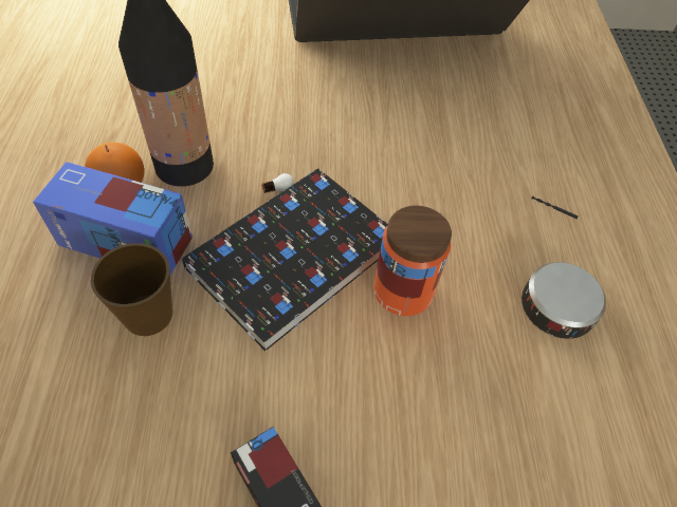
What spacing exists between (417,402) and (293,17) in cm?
66.7

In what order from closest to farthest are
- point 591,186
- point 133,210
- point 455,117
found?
1. point 133,210
2. point 591,186
3. point 455,117

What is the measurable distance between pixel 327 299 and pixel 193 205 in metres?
0.21

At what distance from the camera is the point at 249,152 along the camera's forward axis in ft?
2.57

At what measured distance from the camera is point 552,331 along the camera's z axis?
633 millimetres

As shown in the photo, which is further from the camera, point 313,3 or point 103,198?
point 313,3

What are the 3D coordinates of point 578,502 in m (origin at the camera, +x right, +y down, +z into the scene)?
(0.225, 0.234, 0.543)

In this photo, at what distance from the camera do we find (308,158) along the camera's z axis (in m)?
0.78

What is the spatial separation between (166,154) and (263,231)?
15.2cm

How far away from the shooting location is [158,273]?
61.1cm

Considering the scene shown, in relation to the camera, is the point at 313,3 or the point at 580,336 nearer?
the point at 580,336

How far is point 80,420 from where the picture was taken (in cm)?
56.3

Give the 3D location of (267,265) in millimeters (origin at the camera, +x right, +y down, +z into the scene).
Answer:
(-81, 14, 654)

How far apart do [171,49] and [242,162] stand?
0.674ft

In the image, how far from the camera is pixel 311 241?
0.68 metres

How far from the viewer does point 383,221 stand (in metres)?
0.70

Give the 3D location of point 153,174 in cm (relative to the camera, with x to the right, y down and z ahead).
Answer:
(-24.0, -10.2, 75.2)

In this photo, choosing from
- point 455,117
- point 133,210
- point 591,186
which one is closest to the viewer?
point 133,210

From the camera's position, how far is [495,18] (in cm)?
92.0

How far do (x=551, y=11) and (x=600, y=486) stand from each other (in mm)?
813

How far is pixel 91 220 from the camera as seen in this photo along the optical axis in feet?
1.99

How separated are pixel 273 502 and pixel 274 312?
0.642 ft
